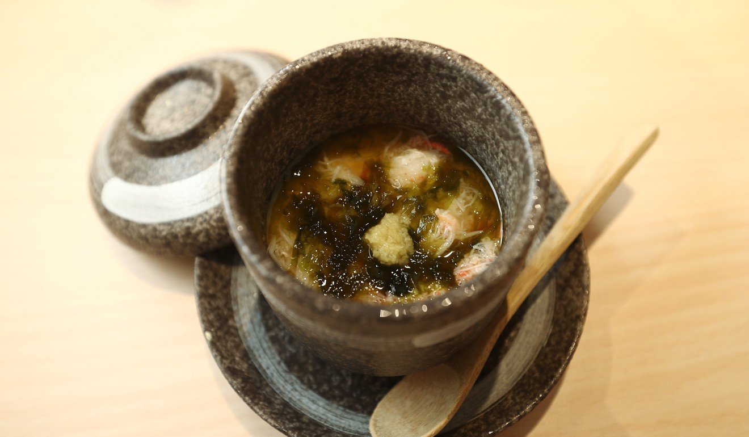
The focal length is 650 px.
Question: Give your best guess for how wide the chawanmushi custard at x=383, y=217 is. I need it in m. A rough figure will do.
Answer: About 0.07 m, judging by the image.

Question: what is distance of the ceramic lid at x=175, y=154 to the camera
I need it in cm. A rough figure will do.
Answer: That's 21 cm.

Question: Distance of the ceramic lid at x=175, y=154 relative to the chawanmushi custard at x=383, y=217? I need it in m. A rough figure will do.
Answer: Best guess: 0.07 m.

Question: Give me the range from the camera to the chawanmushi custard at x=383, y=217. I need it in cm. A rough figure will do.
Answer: Depth: 18 cm.

